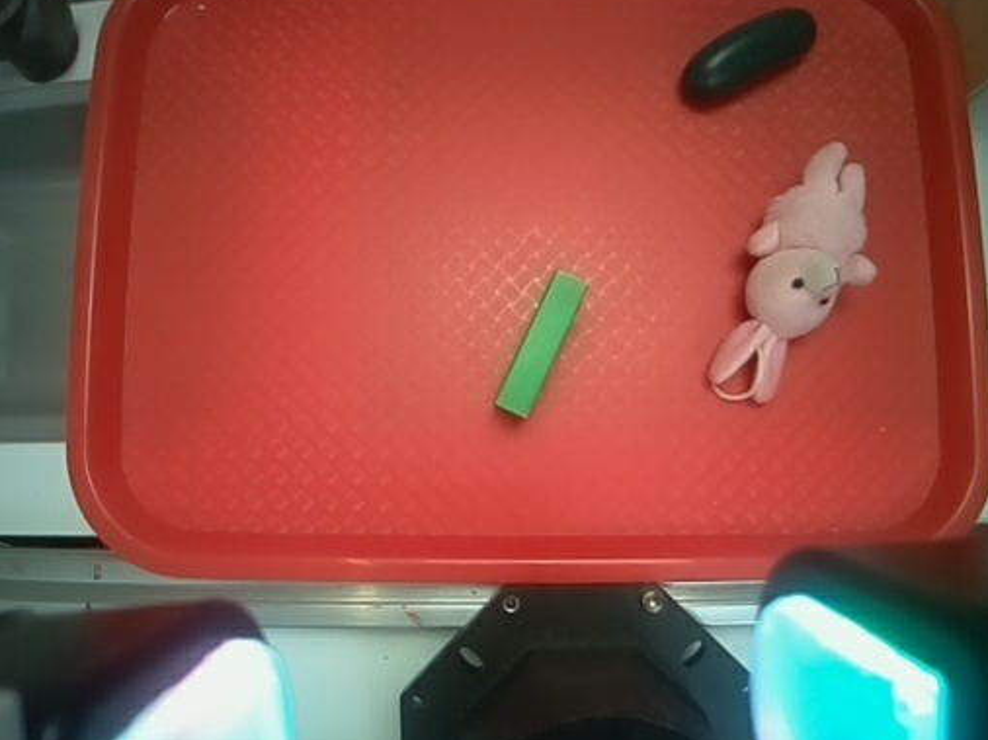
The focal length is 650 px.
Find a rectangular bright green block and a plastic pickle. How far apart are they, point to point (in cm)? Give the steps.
Rectangular bright green block: pixel (543, 342), depth: about 28.1 cm
Plastic pickle: pixel (746, 57), depth: about 29.4 cm
Gap across the image: about 16.7 cm
Depth gap = 29.4 - 28.1 = 1.3 cm
Straight-line distance = sqrt(gap across the image^2 + depth gap^2) = sqrt(16.7^2 + 1.3^2) = 16.8 cm
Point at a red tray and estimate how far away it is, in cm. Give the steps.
Location: (327, 526)
Edges: (77, 260), (979, 260)
Size in the image = 979 - 77 = 902 px
Actual size: about 42.4 cm
Distance = focal length * actual size / size in the image = 650 * 42.4 / 902 = 30.6 cm
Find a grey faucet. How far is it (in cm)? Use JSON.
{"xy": [4, 20], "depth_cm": 27.3}
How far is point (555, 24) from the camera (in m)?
0.310
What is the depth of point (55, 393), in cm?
30.4
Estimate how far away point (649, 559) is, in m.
0.282
